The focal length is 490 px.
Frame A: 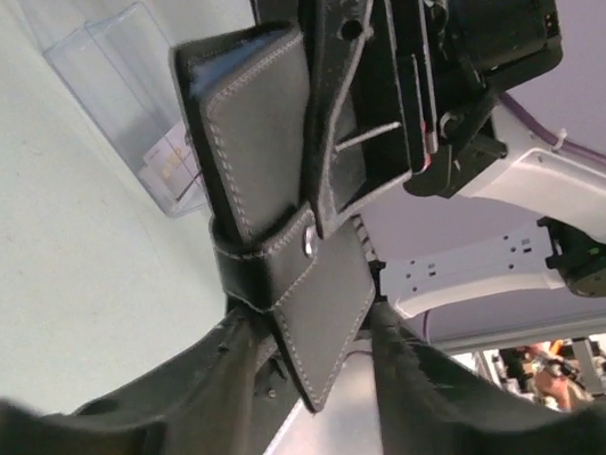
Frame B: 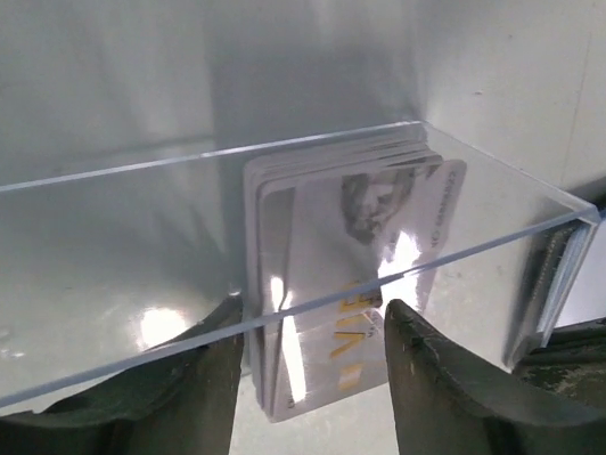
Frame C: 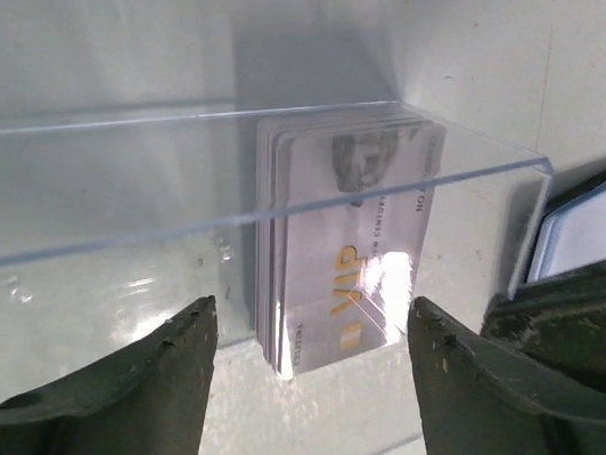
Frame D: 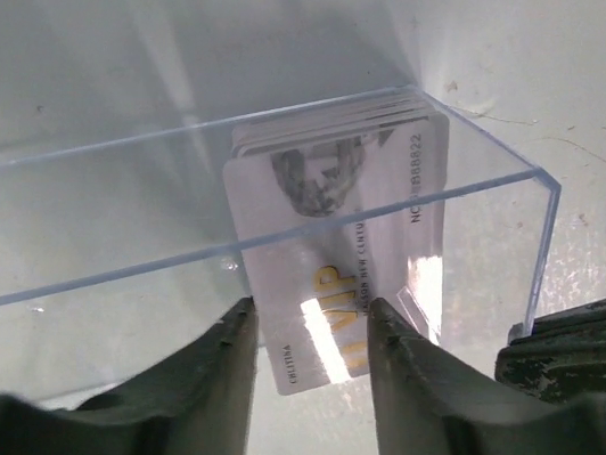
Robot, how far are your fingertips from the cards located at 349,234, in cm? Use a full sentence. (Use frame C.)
The cards located at 349,234 are located 3 cm from the end effector's fingertips.
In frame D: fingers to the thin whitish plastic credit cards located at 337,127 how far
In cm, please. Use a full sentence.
The distance separating the thin whitish plastic credit cards located at 337,127 from the fingertips is 6 cm.
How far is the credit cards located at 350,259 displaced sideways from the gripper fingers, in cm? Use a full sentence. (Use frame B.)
Relative to the jaws, the side-to-side position of the credit cards located at 350,259 is 1 cm to the right.
